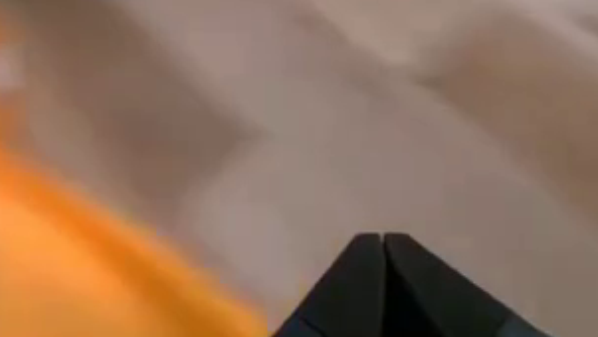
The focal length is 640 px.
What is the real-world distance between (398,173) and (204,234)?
0.190ft

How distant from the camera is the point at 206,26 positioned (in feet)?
0.75

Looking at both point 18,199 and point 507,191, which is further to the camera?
point 18,199

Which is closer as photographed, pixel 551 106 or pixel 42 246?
pixel 551 106

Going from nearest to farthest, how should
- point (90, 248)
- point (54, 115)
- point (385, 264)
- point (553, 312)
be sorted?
point (385, 264)
point (553, 312)
point (90, 248)
point (54, 115)

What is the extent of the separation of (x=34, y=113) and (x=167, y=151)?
62 mm

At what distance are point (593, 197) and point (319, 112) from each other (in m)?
0.08

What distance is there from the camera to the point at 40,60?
0.817ft

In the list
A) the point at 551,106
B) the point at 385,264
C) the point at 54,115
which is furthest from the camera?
the point at 54,115

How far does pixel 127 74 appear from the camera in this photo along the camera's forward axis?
0.23m

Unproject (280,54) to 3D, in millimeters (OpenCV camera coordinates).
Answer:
(-6, -37, 211)

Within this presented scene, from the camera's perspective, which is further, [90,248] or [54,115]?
[54,115]

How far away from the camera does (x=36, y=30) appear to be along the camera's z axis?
259 millimetres

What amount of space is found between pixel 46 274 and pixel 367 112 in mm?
107

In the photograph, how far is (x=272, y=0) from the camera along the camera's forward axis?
22.5cm

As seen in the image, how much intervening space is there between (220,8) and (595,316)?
15.8cm

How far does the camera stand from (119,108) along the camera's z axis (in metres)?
0.22

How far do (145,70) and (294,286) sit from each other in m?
0.10

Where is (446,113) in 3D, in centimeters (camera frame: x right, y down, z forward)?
(4.2, -1.5, 18.0)

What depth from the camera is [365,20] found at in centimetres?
20.6

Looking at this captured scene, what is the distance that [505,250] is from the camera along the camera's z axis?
0.509 ft

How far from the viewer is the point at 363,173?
179 mm

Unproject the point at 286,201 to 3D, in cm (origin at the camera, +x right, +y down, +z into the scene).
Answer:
(-0.3, 0.9, 18.3)
